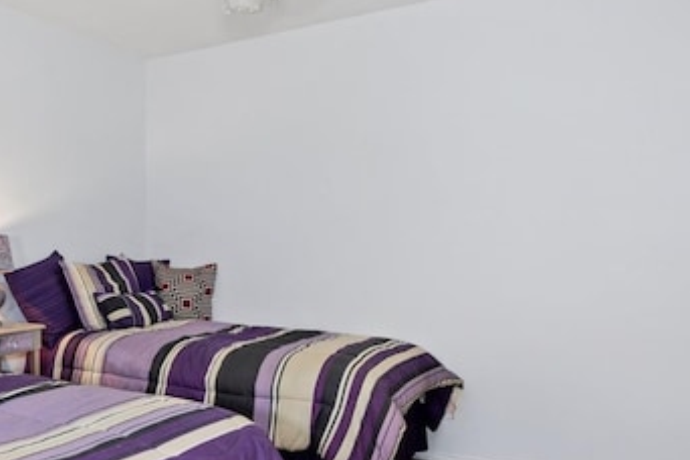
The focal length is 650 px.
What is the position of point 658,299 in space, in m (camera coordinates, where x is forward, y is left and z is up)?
(3.30, -1.43, -0.33)

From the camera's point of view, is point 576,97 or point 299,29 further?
point 299,29

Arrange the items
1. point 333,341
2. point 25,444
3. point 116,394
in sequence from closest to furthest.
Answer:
point 25,444
point 116,394
point 333,341

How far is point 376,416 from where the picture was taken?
2.74m

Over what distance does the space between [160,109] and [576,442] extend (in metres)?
3.33

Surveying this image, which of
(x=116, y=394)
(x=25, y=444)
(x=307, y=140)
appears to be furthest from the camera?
(x=307, y=140)

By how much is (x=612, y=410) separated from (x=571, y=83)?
161cm

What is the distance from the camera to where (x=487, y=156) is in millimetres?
3654

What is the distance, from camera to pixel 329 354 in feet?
9.94

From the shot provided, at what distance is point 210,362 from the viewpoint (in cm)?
296

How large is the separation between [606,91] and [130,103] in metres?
2.97

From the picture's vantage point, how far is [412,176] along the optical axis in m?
3.80

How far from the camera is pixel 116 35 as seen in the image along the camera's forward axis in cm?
408

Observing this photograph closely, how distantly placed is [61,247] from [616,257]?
308 cm

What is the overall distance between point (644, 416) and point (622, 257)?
75 centimetres

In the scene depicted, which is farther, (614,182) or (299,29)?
(299,29)

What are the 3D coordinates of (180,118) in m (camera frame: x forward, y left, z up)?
(4.52, 1.17, 0.79)

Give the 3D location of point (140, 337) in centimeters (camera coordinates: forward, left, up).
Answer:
(326, 107, -56)

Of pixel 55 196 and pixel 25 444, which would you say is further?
pixel 55 196

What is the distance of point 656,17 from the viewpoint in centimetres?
336

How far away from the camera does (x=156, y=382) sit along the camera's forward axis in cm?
299

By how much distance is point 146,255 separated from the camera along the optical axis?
4649 millimetres

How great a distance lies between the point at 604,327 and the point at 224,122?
2.57 metres
